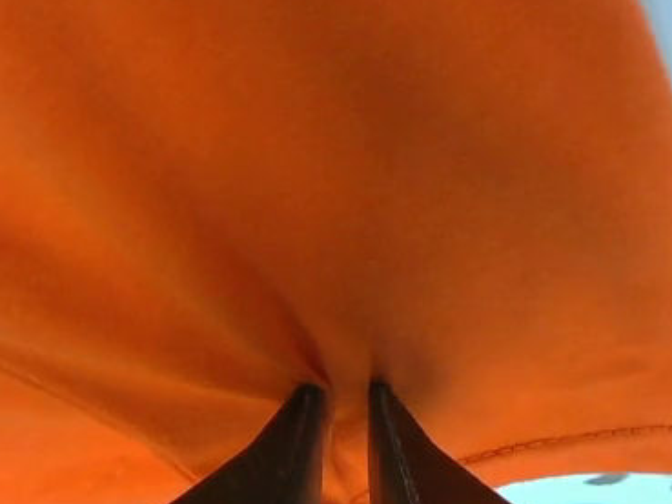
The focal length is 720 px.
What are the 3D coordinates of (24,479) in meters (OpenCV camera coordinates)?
(-0.070, 0.051, 0.158)

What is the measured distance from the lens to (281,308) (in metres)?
0.122

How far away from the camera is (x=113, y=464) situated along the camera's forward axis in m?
0.155

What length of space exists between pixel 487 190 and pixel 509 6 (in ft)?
0.093

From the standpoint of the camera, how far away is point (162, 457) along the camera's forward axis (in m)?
0.152

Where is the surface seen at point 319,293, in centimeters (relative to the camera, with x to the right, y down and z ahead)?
(-0.3, 0.7, 12.0)

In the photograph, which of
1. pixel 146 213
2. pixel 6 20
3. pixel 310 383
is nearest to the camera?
pixel 6 20

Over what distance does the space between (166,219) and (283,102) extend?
2.6 cm

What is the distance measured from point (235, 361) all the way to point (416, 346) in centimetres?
3.3

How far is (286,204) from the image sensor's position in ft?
0.352

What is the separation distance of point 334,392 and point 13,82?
78mm

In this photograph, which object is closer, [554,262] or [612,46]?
[612,46]

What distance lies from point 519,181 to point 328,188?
0.028 metres

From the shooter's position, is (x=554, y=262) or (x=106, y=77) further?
(x=554, y=262)

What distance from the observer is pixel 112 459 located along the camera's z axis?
0.154m

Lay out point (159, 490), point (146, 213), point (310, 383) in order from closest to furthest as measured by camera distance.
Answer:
point (146, 213) → point (310, 383) → point (159, 490)

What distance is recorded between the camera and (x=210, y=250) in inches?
4.41

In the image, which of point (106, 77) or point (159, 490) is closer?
point (106, 77)

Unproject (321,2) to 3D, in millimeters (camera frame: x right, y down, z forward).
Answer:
(-2, -29, 87)

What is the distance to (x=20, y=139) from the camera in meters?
0.097

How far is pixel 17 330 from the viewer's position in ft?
0.385

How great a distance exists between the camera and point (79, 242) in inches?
4.32
